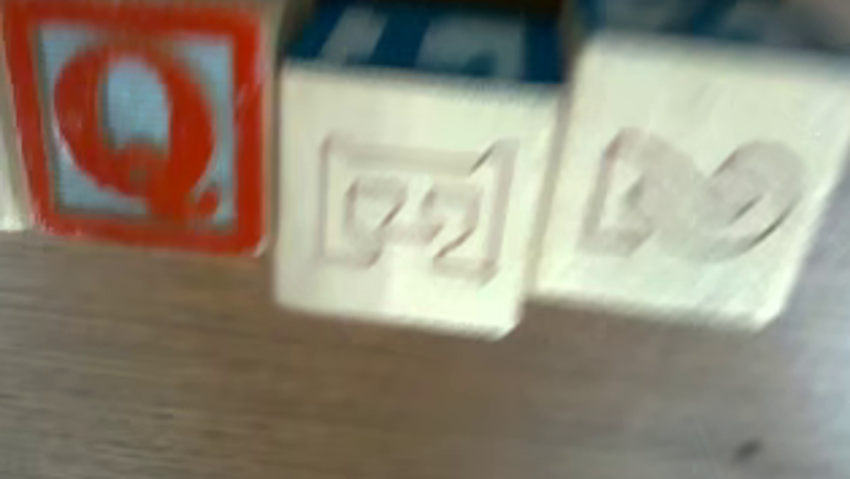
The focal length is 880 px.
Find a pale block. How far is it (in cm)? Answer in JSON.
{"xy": [721, 90], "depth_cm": 8.6}
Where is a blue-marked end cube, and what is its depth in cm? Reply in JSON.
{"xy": [450, 41], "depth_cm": 10.0}
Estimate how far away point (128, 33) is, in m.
0.092
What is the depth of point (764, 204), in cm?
9.2
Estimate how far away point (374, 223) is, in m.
0.100
